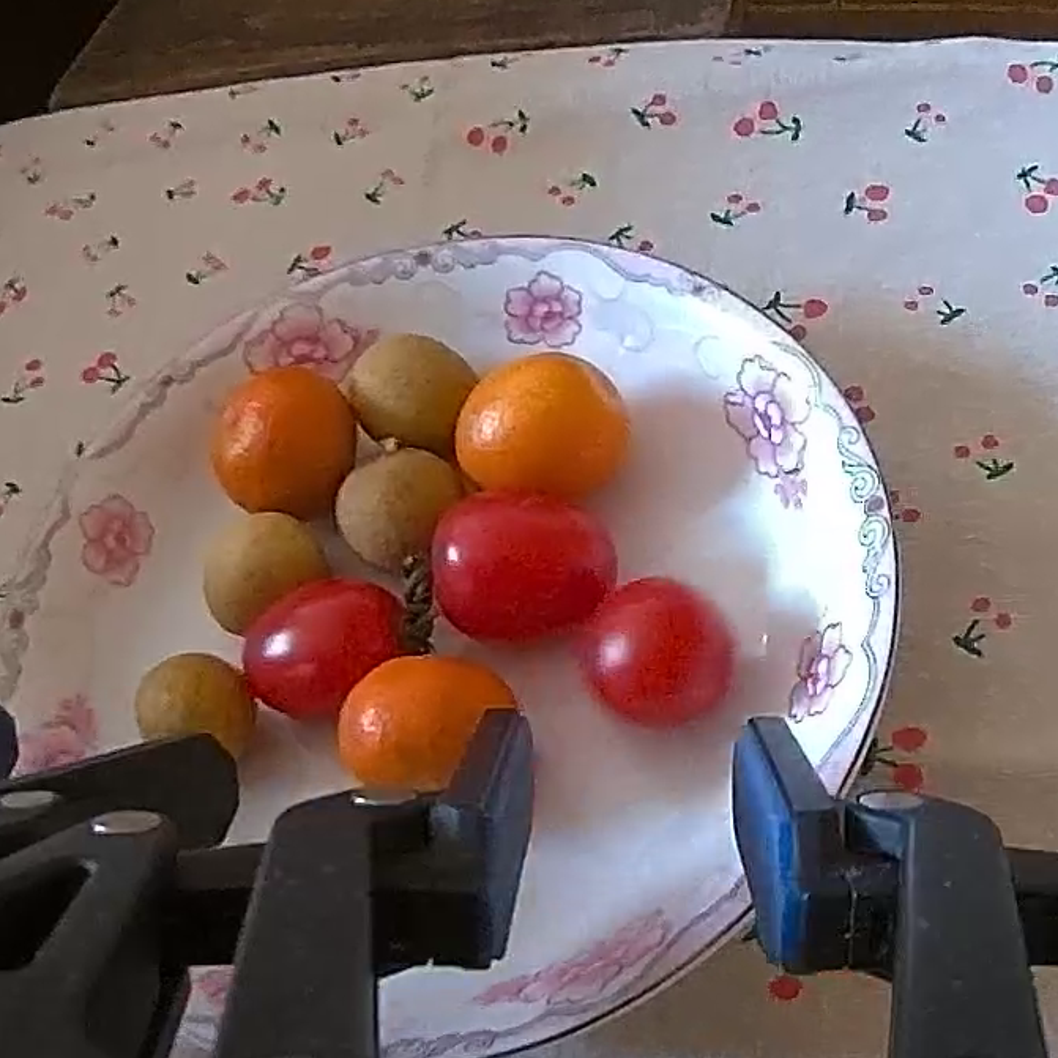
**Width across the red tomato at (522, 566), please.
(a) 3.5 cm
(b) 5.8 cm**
(a)

